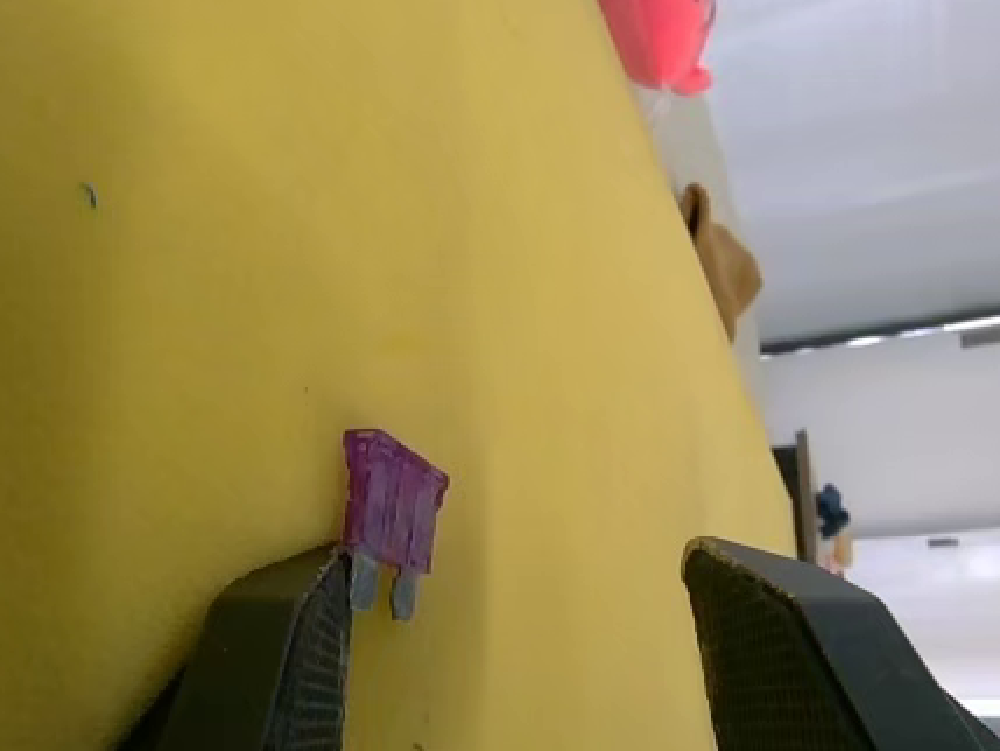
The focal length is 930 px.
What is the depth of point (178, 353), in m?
0.09
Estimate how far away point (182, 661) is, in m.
0.08
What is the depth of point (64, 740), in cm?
6.6
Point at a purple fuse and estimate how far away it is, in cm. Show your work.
Pixel: (395, 497)
Opposite edges: (396, 441), (396, 619)
Apparent size = 619 - 441 = 178 px
Real size: about 2.1 cm
Depth = focal length * real size / apparent size = 930 * 2.1 / 178 = 11.0 cm
